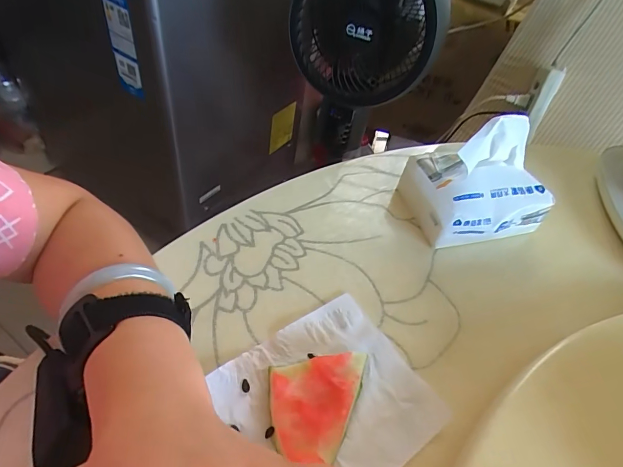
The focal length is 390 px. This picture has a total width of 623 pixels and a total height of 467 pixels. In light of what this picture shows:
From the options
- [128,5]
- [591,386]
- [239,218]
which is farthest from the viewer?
[128,5]

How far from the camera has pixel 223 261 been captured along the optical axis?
0.35m

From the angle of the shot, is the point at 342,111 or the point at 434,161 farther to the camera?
the point at 342,111

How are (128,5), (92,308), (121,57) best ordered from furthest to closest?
(121,57)
(128,5)
(92,308)

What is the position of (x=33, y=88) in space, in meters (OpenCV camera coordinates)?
(-0.724, -0.378, 1.002)

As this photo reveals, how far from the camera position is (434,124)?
1.10 m

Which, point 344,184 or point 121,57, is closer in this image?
point 344,184

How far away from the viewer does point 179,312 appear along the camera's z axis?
0.23 meters

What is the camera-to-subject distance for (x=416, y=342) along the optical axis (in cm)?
32.7

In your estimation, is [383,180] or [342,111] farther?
[342,111]

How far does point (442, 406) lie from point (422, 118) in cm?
92.9

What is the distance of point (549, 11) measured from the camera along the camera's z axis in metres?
0.74

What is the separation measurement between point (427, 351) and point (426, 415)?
0.171ft

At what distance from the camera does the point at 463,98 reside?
102.4cm

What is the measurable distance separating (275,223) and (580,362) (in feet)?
0.92

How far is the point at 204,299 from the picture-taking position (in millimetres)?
323

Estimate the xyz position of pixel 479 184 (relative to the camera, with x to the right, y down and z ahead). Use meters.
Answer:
(0.163, -0.047, 0.374)

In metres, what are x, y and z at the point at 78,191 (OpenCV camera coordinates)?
(-0.181, -0.033, 0.299)

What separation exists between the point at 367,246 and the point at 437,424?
0.551 ft

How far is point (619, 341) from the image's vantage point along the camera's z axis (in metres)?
0.31

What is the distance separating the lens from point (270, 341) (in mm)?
307

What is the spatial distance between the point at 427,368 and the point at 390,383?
35 mm

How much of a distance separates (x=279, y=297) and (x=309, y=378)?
8.0 cm
